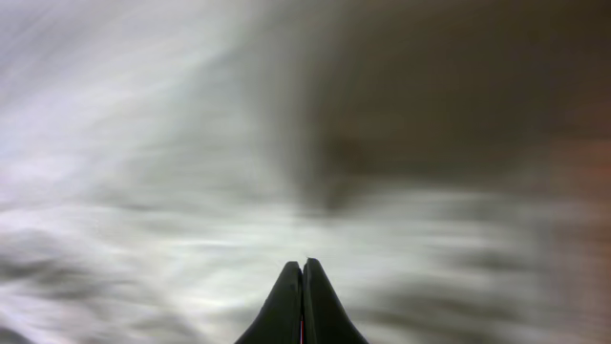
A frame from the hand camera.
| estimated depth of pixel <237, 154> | 12 cm |
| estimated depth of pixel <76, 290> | 20 cm |
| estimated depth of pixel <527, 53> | 8 cm |
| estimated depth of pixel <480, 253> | 11 cm |
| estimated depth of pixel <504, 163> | 9 cm |
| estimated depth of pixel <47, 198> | 17 cm |
